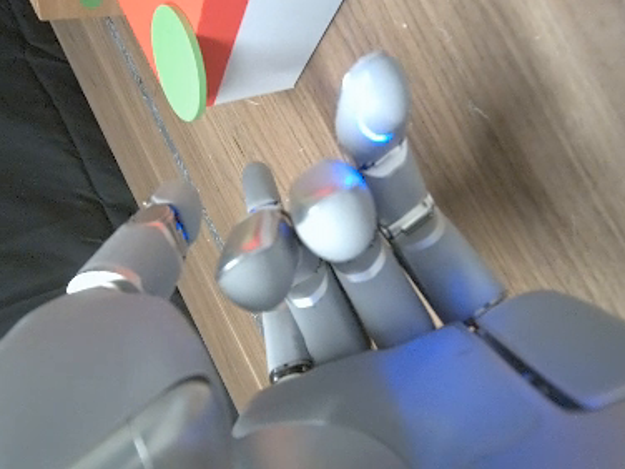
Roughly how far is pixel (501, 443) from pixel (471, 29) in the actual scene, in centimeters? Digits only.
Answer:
14.9
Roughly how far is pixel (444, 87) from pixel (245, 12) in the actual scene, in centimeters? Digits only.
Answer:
9.4
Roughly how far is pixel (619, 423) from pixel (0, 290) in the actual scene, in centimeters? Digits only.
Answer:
75.7
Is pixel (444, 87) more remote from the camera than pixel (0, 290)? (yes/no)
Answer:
No.
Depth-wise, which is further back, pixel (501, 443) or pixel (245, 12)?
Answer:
pixel (245, 12)
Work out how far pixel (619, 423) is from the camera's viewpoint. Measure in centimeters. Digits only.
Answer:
5.3
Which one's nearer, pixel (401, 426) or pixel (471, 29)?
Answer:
pixel (401, 426)
